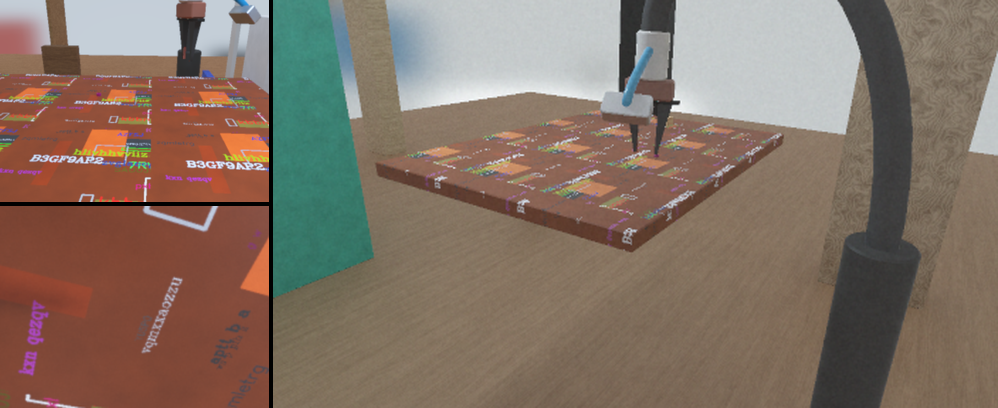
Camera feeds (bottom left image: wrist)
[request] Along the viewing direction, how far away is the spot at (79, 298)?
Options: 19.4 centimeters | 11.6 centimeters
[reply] 19.4 centimeters
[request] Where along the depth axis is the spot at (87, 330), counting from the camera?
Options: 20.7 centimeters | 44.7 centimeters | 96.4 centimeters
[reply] 20.7 centimeters
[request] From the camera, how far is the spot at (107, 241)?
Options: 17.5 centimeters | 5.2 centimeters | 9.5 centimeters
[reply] 17.5 centimeters
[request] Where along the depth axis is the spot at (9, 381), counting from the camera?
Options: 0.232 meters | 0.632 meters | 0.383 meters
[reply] 0.232 meters
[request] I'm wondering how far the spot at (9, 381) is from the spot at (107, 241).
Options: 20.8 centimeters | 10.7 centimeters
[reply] 10.7 centimeters
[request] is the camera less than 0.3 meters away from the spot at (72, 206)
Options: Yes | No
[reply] Yes
